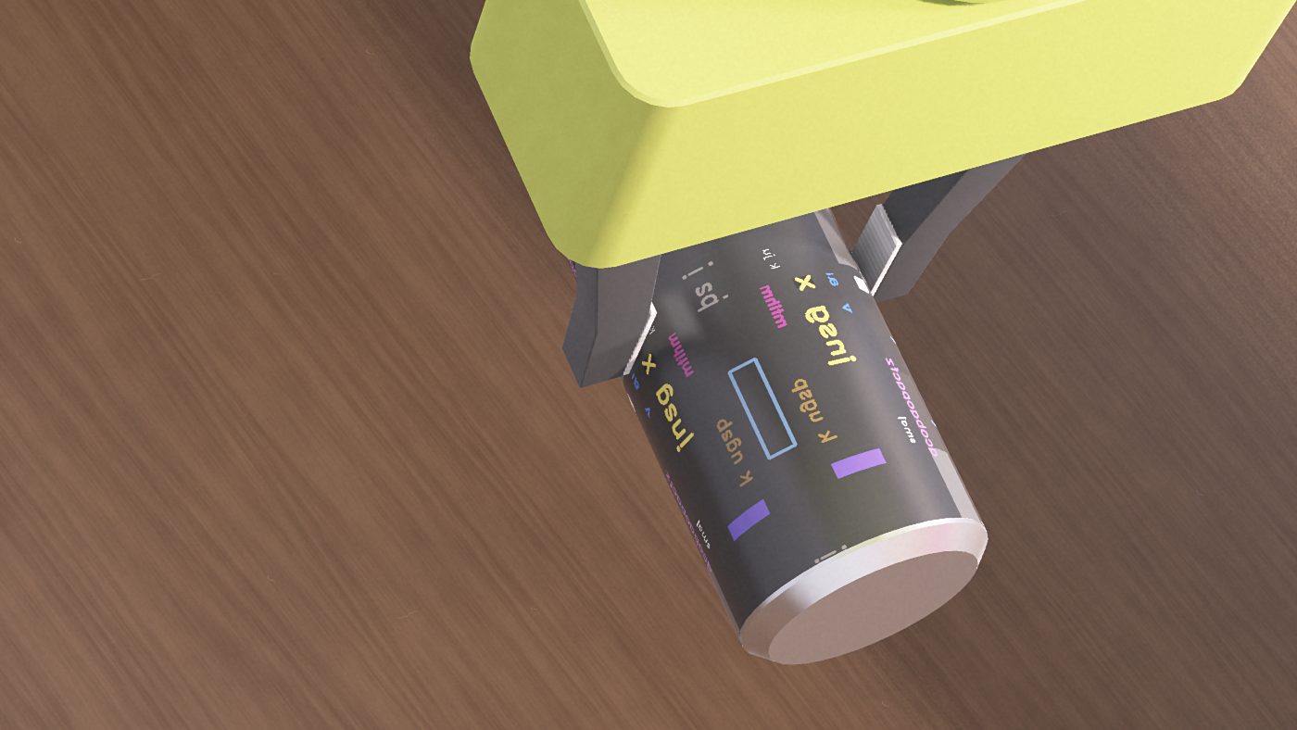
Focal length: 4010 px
- Of the two, point (957, 18) and point (897, 198), which one is farther back? Use a full sentence.
- Depth comparison of point (957, 18) and point (897, 198): the farther is point (897, 198).
- Of the two, point (1115, 455) and point (700, 425), which one is farther back? Use a full sentence.
- Depth comparison of point (1115, 455) and point (700, 425): the farther is point (1115, 455).
- Of the two, point (961, 81) and point (219, 479), which one is farther back? Use a full sentence.
- Depth comparison of point (961, 81) and point (219, 479): the farther is point (219, 479).
- How far away does point (787, 497) sit from the point where this was shot? Use a full sentence.
- The distance from the camera to point (787, 497) is 768 mm.
- What is the direct line distance between point (897, 198) and point (1115, 455)? Use a full sentence.
- distance from point (897, 198) to point (1115, 455) is roughly 1099 mm
- If you measured straight from point (700, 425) to point (787, 497) with a ruler, what would you get? Use a full sentence.
- A string stretched from point (700, 425) to point (787, 497) would measure 25 mm.
